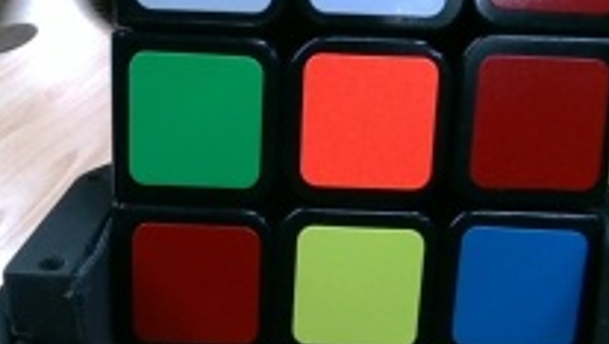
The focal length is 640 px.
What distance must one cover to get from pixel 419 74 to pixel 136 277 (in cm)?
4.4

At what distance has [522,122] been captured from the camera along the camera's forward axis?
8.0cm

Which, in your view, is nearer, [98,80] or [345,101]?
[345,101]

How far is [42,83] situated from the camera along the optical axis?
0.396 metres

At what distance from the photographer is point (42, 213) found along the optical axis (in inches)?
11.57

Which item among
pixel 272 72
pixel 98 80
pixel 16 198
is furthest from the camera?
pixel 98 80

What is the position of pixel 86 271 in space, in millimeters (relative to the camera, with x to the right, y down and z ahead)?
(-25, 12, 72)

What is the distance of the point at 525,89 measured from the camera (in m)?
0.079

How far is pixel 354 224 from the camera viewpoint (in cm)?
8.1

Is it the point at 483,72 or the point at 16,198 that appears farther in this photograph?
the point at 16,198

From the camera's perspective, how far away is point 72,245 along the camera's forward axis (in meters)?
0.077

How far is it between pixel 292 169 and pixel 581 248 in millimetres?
38

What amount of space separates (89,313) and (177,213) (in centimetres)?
1.6

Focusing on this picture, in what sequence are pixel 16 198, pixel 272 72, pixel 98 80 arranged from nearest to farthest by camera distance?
pixel 272 72
pixel 16 198
pixel 98 80

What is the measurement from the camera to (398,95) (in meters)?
0.079

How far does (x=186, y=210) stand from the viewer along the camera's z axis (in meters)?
0.081

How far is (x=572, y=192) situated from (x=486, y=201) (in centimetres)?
1.1

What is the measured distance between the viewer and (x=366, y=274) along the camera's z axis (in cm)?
8.2

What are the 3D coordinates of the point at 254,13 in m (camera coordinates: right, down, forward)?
(-0.006, -0.019, 0.077)

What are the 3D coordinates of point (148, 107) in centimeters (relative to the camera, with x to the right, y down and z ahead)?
(-1.9, -0.8, 7.9)

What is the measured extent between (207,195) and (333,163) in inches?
0.65

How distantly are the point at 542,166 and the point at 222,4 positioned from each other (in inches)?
1.74

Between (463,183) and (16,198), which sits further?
(16,198)
